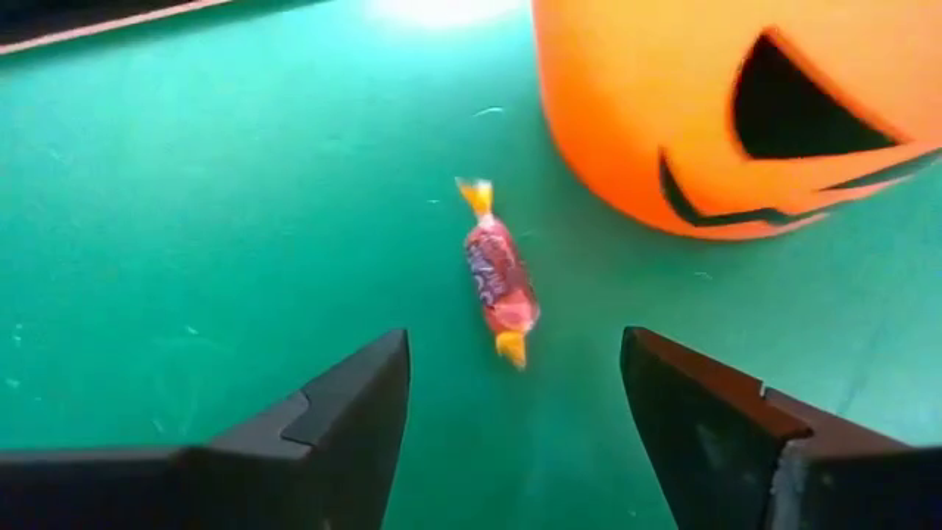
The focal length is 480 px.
Camera-to-red-wrapped candy range in inches? No need to be exact. Tell me briefly.
=> The camera is 5 in from the red-wrapped candy.
